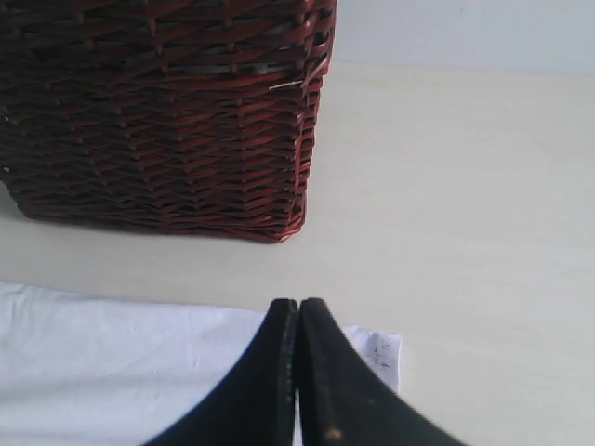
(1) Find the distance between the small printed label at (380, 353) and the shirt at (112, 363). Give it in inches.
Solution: around 8.5 in
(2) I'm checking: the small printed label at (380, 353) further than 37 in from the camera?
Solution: no
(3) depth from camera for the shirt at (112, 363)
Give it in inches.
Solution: around 14.5 in
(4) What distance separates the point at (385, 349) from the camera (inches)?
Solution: around 14.9 in
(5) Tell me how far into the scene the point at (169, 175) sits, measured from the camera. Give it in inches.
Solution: around 14.0 in
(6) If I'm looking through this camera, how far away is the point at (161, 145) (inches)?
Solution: around 12.8 in
